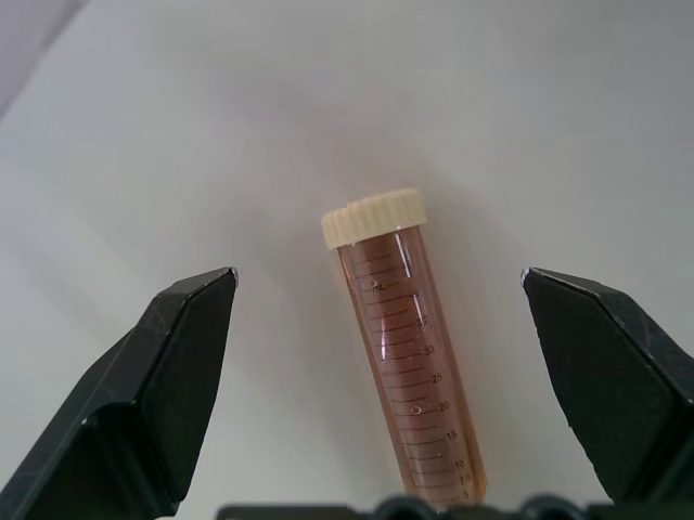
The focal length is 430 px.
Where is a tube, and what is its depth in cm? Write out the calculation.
Position in the image: (411, 379)
Opposite edges: (369, 362), (451, 343)
Span in pixels = √((451 - 369)² + (362 - 343)²) = 84 px
Physical span ≈ 2.8 cm
Depth = focal length · physical span / span in pixels = 430 · 2.8 / 84 = 14.3 cm
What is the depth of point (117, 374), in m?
0.062
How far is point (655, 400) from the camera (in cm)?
6.2
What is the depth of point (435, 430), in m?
0.136
